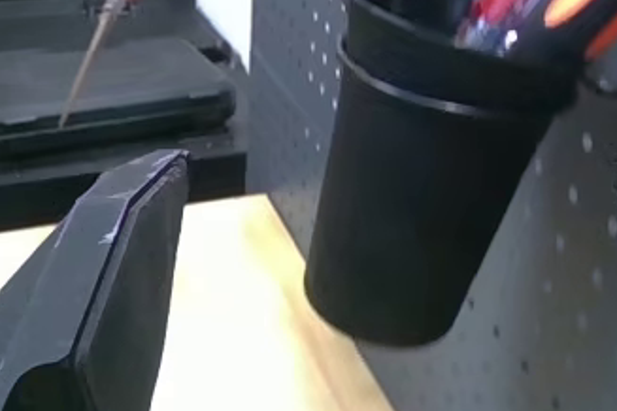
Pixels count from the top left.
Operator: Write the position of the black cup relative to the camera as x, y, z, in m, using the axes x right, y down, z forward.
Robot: [0.025, 0.010, 0.237]
